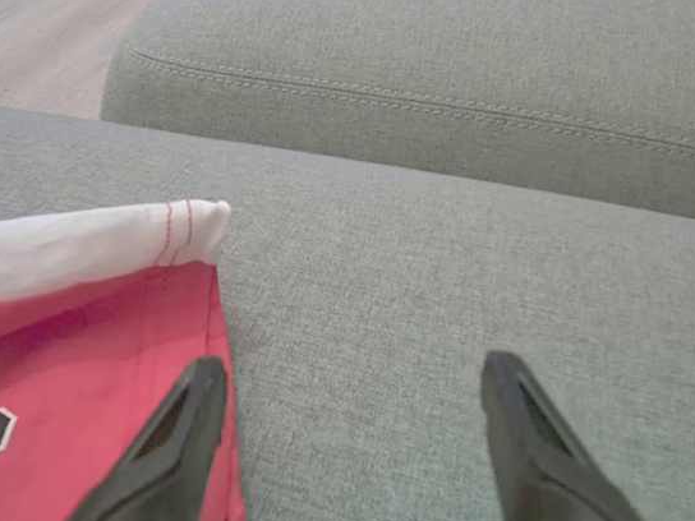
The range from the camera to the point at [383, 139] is 407 millimeters.
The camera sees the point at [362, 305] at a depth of 195 millimeters.
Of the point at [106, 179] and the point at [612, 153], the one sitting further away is the point at [612, 153].
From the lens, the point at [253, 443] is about 153 millimeters away.
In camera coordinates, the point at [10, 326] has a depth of 146 millimeters.
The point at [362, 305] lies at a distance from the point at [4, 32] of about 1369 millimeters.
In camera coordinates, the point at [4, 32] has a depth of 1284 millimeters.
